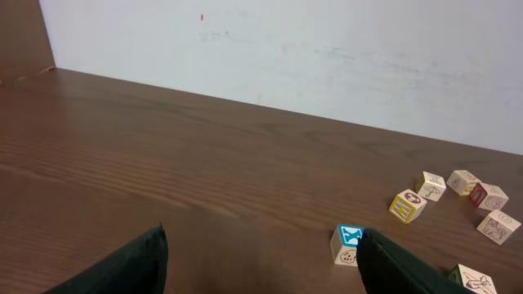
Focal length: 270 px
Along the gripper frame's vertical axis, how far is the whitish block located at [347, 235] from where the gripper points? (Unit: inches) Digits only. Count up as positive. -5.3
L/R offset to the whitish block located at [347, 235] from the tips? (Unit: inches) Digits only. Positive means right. 3.6
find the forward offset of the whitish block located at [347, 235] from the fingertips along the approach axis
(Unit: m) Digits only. 0.141
